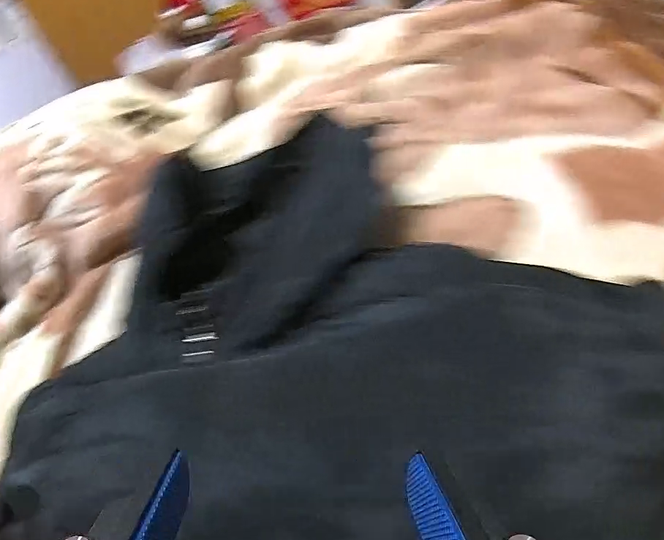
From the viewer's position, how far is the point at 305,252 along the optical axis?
30.4 cm

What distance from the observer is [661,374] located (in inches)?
6.61

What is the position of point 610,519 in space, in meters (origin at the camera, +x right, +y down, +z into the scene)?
(0.112, 0.090, 0.131)

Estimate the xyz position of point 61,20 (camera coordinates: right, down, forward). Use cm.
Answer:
(-137.2, -141.6, 183.1)

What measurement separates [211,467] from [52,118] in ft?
2.406

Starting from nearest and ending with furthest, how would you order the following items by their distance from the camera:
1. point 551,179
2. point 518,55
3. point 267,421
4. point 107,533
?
point 107,533 < point 267,421 < point 551,179 < point 518,55

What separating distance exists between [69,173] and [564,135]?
67.5 centimetres

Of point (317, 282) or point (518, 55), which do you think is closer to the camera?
point (317, 282)

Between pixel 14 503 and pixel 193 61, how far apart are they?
1.060 meters

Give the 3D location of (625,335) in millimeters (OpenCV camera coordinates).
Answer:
(149, 26, 191)

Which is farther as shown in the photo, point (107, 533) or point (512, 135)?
point (512, 135)

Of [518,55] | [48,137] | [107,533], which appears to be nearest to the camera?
[107,533]

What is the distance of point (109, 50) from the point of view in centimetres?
197.8

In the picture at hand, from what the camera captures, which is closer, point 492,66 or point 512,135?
point 512,135

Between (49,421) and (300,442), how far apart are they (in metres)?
0.248

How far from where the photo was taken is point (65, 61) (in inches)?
78.37

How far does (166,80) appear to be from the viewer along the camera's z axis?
0.896 metres

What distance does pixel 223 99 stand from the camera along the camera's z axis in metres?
0.821

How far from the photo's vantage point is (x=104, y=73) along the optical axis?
206.3 centimetres

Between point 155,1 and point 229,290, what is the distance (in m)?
2.198

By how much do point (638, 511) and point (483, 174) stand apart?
30.8cm

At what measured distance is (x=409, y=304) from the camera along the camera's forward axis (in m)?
0.254

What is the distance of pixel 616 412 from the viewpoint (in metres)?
0.164
